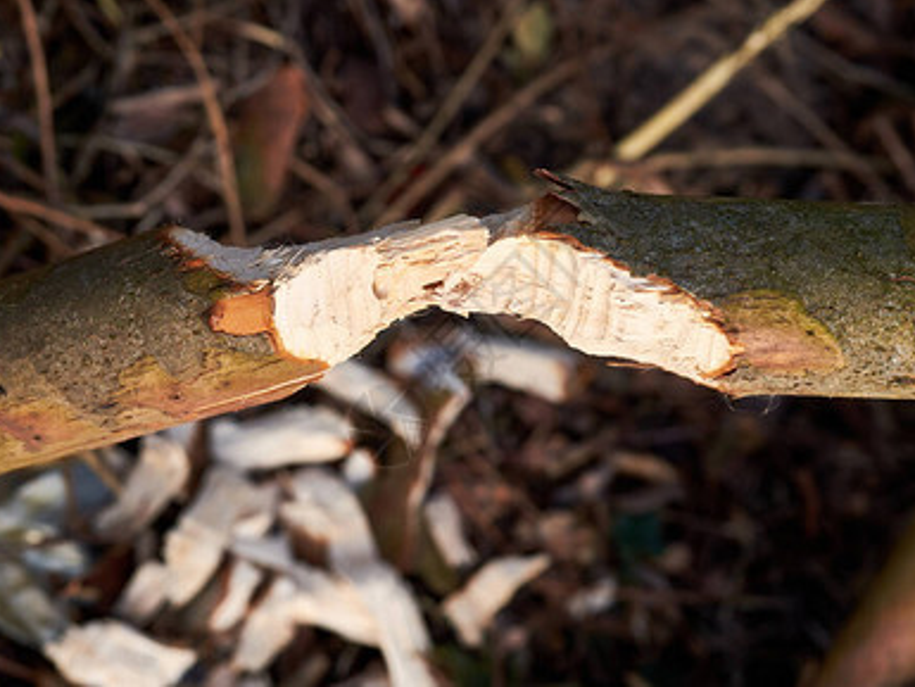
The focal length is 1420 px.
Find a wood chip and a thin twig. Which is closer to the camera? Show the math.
Wood chip: at (281, 438), depth ≈ 61.8 cm
Thin twig: at (476, 141), depth ≈ 69.7 cm
Depths: 61.8 < 69.7
Closer: wood chip
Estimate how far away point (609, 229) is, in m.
0.432
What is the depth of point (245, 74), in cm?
67.1
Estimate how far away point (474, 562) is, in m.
0.650
